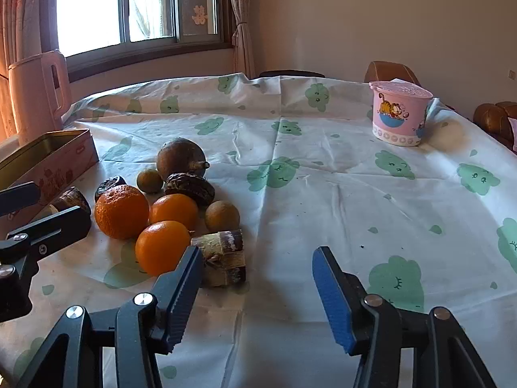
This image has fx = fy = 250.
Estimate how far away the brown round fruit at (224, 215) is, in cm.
17.6
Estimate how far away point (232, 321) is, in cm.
11.9
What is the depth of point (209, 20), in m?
1.931
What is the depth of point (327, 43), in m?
2.042
